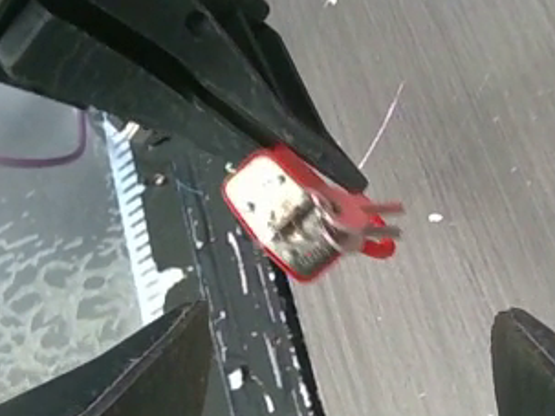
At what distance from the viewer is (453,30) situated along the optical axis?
18.17 inches

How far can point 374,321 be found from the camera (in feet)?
1.49

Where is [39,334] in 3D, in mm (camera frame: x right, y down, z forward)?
(-204, 110, 644)

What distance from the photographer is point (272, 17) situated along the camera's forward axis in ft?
1.84

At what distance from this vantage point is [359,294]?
0.46 metres

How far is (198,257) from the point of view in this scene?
553 millimetres

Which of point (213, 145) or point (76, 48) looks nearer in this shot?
point (76, 48)

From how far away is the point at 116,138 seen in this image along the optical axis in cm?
63.7

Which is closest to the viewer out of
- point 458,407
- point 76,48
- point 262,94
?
point 76,48

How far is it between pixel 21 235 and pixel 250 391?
0.30m

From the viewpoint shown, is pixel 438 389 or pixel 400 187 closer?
pixel 438 389

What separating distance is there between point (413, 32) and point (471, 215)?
5.34 inches

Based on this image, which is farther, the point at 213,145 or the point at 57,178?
the point at 57,178

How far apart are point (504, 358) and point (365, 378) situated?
1.065 feet

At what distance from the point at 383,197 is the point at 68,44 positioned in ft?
0.94

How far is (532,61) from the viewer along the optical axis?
0.42 m

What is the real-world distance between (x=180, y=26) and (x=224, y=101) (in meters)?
0.03

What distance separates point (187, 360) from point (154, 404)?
2.1 centimetres

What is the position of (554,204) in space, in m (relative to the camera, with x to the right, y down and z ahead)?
(0.158, -0.002, 0.398)

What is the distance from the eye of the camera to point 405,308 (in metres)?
0.44

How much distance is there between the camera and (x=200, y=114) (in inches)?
9.36

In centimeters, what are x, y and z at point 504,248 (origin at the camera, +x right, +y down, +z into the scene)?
(13.3, 2.4, 41.0)

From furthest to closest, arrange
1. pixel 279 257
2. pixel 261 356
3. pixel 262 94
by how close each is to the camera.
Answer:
pixel 261 356 → pixel 262 94 → pixel 279 257
